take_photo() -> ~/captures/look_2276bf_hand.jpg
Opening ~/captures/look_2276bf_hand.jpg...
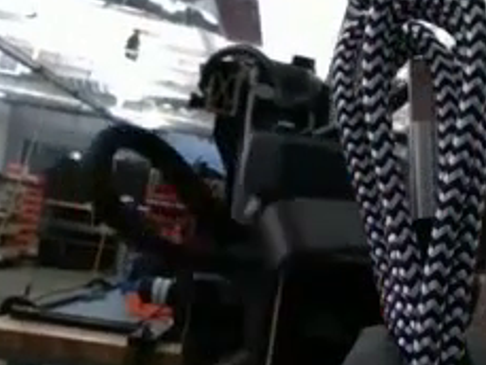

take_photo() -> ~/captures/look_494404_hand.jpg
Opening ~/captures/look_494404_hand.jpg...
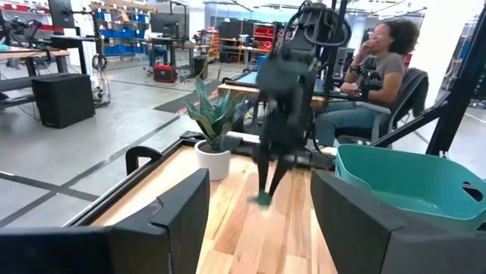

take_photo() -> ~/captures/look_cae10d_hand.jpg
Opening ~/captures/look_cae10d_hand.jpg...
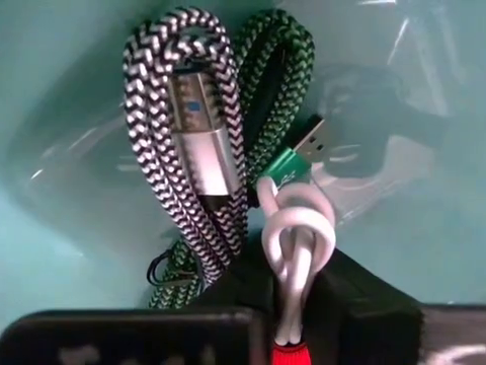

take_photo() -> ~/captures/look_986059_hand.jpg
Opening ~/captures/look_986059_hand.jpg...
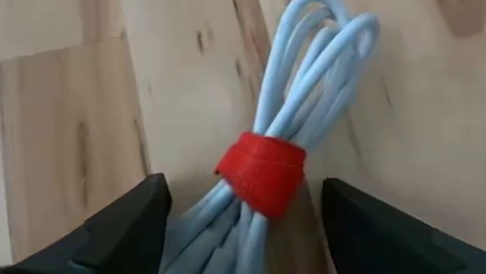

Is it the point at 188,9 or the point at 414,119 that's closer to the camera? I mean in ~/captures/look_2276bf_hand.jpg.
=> The point at 414,119, by the look of it.
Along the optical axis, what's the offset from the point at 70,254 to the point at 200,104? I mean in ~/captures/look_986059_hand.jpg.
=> 48 millimeters behind.
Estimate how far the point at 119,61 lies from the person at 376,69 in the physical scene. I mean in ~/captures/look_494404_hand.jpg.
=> About 6202 millimeters apart.
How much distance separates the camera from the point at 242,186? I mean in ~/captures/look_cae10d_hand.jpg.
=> Close to 97 millimeters.
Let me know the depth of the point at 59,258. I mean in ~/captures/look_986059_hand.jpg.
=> Estimated at 60 millimeters.
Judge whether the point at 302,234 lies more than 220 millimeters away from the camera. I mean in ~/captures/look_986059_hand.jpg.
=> no
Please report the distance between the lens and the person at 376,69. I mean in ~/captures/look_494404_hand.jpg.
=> Approximately 1589 millimeters.
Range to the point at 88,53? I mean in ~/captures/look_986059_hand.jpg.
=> Roughly 111 millimeters from the viewpoint.
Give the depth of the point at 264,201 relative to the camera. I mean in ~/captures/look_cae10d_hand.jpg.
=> It's roughly 89 millimeters from the lens.
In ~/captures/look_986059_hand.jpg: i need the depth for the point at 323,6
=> Looks like 111 millimeters.
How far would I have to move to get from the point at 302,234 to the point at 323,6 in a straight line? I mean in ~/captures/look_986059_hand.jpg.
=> That's roughly 65 millimeters.
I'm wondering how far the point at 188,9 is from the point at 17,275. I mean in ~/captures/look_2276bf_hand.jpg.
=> The distance is about 2363 millimeters.
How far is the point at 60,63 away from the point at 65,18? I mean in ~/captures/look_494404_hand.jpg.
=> Just about 668 millimeters.
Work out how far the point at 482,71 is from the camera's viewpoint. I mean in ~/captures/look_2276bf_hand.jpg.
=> 93 millimeters.
